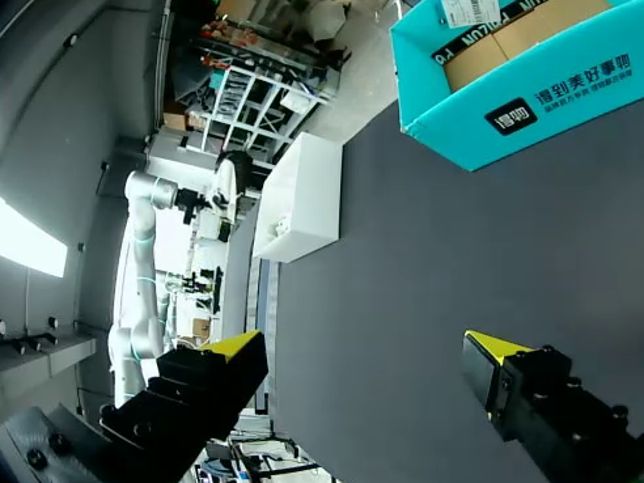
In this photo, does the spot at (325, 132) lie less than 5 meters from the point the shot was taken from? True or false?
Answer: True
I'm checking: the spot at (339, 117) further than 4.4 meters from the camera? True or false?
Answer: False
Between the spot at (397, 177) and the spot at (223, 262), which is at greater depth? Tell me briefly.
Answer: The spot at (223, 262) lies farther out.
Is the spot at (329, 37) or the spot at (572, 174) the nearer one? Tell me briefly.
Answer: The spot at (572, 174) is the nearer one.
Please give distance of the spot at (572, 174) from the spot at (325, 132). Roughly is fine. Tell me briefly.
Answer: I get 3.2 meters.
